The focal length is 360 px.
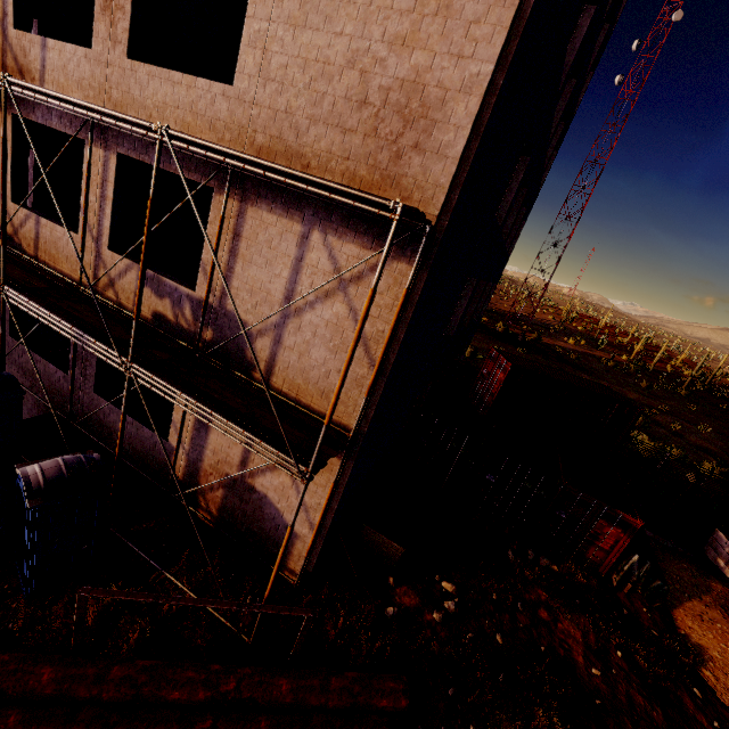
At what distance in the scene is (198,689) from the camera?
5.49 m

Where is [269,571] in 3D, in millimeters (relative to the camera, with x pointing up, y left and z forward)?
(-4919, 2263, 8672)

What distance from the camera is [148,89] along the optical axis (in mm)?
7500

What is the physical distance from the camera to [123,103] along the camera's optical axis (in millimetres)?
7820

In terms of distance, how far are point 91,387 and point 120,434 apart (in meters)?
4.15

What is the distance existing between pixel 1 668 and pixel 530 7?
11.5 m

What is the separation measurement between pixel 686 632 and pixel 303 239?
1611 cm

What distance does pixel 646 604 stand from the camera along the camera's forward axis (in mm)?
11773

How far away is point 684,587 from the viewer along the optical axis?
43.2 ft

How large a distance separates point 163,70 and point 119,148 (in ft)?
6.52

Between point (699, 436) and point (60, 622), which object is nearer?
point (60, 622)

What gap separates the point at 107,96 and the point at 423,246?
7.98 m

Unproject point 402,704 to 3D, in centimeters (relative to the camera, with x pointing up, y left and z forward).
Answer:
(-585, -66, 627)

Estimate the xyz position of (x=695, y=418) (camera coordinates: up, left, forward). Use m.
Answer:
(-8.71, -53.25, 58.66)

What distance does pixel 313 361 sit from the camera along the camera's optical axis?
23.5ft

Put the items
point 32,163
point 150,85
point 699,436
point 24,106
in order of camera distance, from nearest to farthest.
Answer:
point 150,85 → point 24,106 → point 32,163 → point 699,436

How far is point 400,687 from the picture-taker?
6375 millimetres

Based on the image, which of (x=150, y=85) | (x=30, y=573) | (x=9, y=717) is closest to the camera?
(x=9, y=717)

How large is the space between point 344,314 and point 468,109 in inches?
145

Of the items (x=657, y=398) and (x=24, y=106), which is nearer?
(x=24, y=106)

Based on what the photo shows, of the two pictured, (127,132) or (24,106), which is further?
(24,106)

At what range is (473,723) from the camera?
23.3 feet

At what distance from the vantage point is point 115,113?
5.68 m
